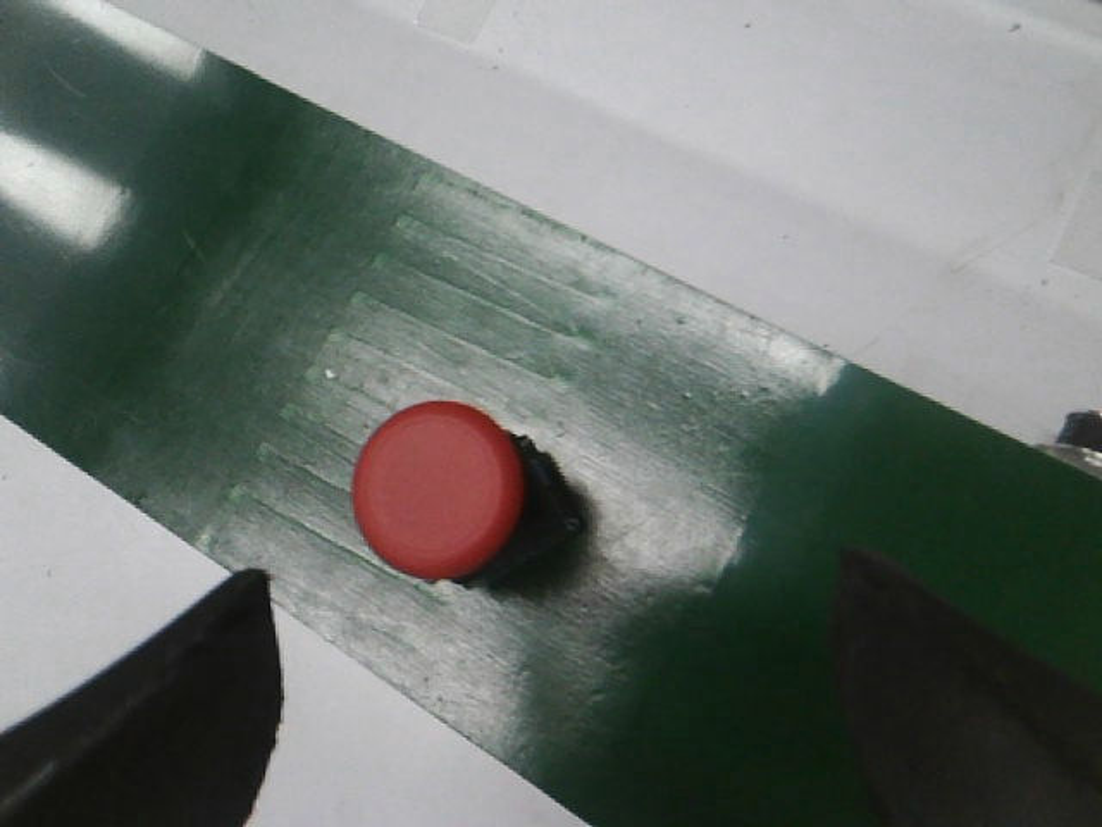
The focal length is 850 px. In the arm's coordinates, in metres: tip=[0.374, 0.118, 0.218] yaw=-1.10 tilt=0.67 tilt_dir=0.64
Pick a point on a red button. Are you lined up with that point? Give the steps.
Red button: at (438, 481)
Going straight down, the gripper lands at: (628, 638)
Offset right in the picture ≈ -0.032 m
Offset up in the picture ≈ 0.031 m
Picture right, in the arm's axes = (cos(yaw), sin(yaw)) = (cos(-1.10), sin(-1.10)) = (0.454, -0.891)
Picture up, in the arm's axes = (-sin(yaw), cos(yaw)) = (0.891, 0.454)
Move = offset right · picture right + offset up · picture up = -0.032 · (0.454, -0.891) + 0.031 · (0.891, 0.454) = (0.013, 0.043) m
Target = tip + move = (0.374, 0.118) + (0.013, 0.043) = (0.387, 0.161) m
Length of the move = √(0.013² + 0.043²) = 0.045 m
Lined up (within 0.02 m)? 0.045 ≥ 0.02, so no
